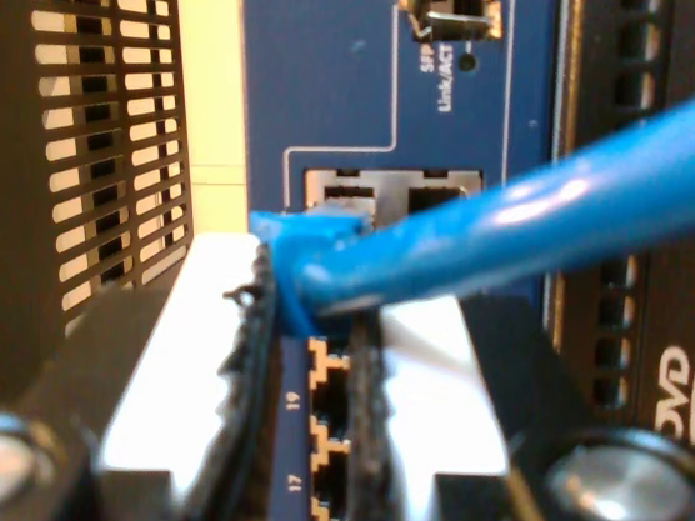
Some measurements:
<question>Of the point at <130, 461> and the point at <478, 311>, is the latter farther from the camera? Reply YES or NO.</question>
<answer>YES</answer>
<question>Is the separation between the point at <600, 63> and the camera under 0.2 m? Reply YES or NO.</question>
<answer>YES</answer>
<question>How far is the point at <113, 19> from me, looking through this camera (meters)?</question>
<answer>around 0.402 m</answer>
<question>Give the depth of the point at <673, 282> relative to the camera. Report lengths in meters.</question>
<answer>around 0.100 m</answer>
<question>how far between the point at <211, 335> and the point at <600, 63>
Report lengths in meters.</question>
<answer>around 0.059 m</answer>
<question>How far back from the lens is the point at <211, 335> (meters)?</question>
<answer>around 0.083 m</answer>
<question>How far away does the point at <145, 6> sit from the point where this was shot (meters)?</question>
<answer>around 0.460 m</answer>
